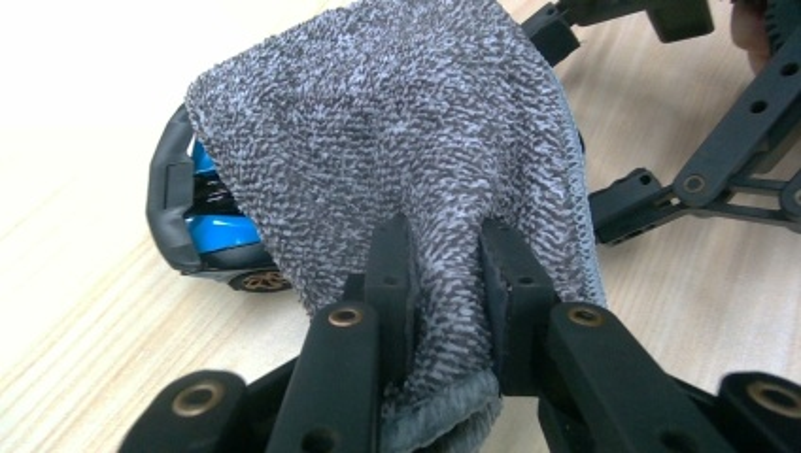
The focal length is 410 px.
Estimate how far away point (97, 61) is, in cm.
20.7
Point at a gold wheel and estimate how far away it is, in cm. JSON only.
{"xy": [259, 280], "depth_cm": 13.7}
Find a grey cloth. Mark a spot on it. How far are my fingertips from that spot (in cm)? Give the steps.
Where the fingertips would meet: pixel (435, 253), depth ≈ 11.4 cm
Grey cloth: pixel (397, 150), depth ≈ 10.6 cm
Ahead = object depth - fingertip depth = 10.6 - 11.4 = -0.8 cm
Right of the fingertips ≈ -1.0 cm
Down from the fingertips ≈ -2.7 cm
Distance = sqrt(ahead^2 + right^2 + down^2) = sqrt((-0.8)^2 + (-1.0)^2 + (-2.7)^2) = 3.0 cm
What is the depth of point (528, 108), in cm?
10.1
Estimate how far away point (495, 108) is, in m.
0.10
